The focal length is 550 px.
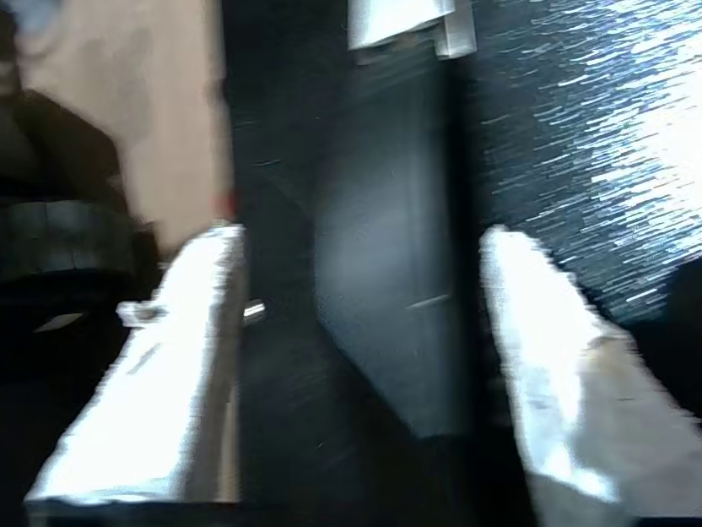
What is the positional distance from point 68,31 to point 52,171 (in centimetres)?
12.7

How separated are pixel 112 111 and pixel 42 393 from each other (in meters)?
0.23

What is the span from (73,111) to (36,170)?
0.205ft

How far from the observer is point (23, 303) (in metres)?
0.35

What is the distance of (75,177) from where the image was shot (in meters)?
0.47

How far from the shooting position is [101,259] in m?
0.36

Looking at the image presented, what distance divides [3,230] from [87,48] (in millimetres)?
219

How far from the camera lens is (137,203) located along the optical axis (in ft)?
1.39

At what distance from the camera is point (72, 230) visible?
35.4 cm

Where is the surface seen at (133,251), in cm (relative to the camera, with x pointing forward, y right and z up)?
(40.8, -16.8, 0.9)

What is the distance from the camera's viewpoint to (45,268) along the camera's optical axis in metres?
0.34

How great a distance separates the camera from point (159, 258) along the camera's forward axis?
41.5 cm

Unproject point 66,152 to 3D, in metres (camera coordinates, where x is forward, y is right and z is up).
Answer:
(0.479, -0.260, 0.101)

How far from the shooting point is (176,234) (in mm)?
412
